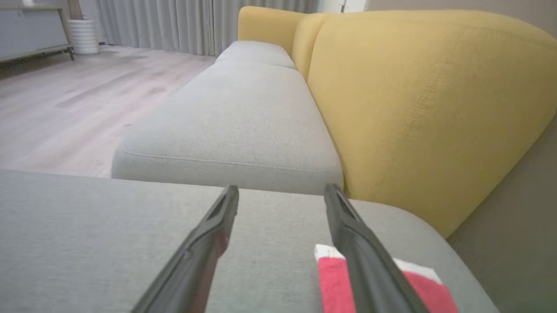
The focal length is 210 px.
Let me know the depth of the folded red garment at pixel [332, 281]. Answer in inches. 7.7 in
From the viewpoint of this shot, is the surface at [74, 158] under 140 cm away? yes
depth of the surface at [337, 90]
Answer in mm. 740 mm
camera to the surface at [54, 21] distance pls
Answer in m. 1.887 m
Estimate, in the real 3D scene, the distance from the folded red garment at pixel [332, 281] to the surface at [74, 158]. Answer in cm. 123.0 cm
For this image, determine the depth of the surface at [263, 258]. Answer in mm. 251 mm
